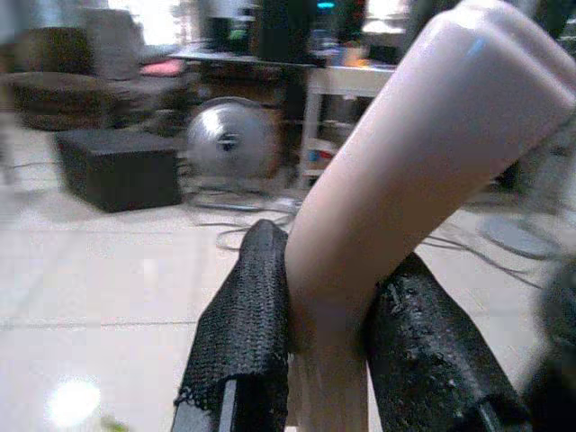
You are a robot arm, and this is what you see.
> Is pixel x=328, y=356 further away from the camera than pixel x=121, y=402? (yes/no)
no
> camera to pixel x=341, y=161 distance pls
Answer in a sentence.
The camera sees pixel x=341, y=161 at a depth of 6.8 centimeters.
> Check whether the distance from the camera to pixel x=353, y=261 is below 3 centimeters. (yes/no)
no
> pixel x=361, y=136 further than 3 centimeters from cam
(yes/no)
yes
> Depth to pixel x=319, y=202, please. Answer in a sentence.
The camera depth at pixel x=319, y=202 is 6.9 centimeters.
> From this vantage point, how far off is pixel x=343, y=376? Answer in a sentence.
The distance from the camera to pixel x=343, y=376 is 8.0 centimeters.
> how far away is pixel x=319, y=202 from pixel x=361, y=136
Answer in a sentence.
Pixel x=319, y=202 lies at a distance from pixel x=361, y=136 of about 1.4 centimeters.
